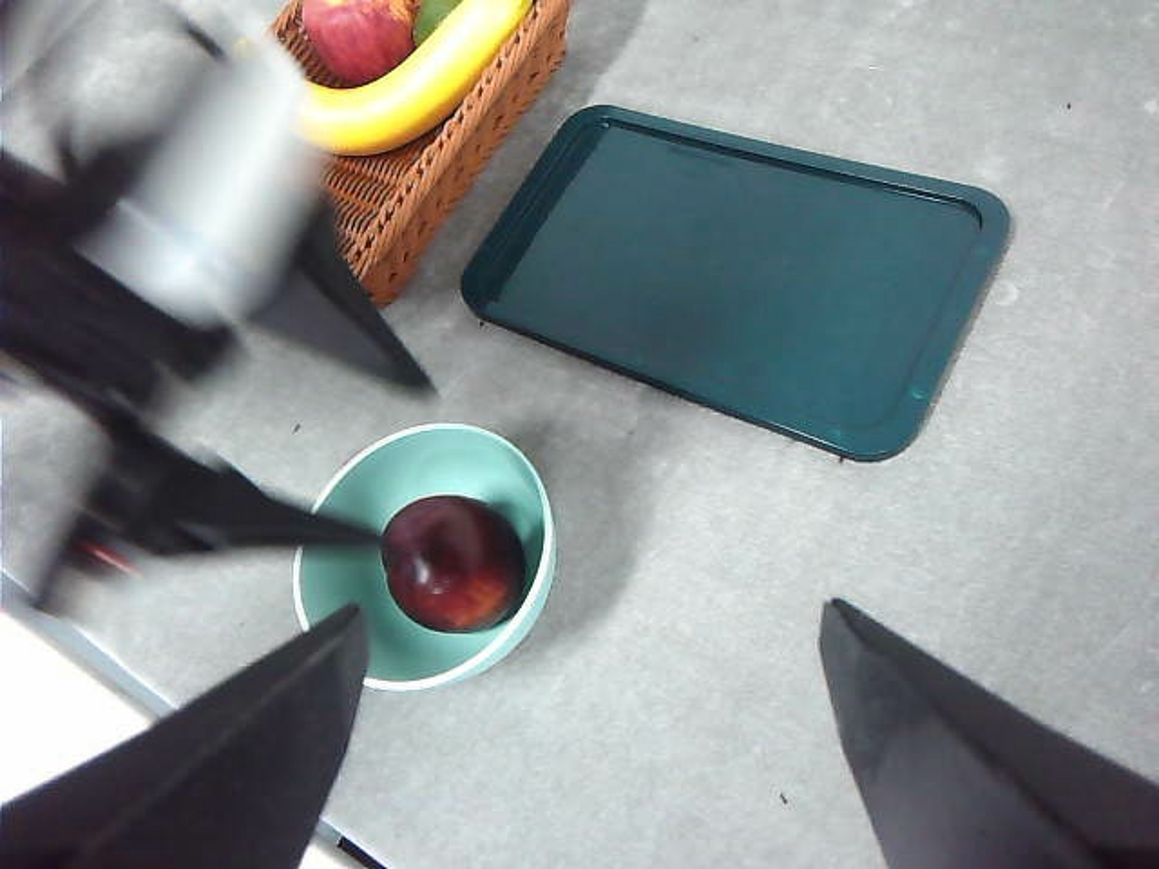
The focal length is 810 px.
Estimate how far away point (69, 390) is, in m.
0.229
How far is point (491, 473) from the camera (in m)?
0.386
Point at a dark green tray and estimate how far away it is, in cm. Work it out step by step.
Position in the image: (745, 272)
Opposite edges: (526, 180), (962, 342)
Apparent size = √((962 − 526)² + (342 − 180)²) = 465 px
Real size ≈ 27.0 cm
Depth = focal length × real size / apparent size = 810 × 27.0 / 465 = 47.0 cm
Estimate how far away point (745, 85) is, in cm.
50.2
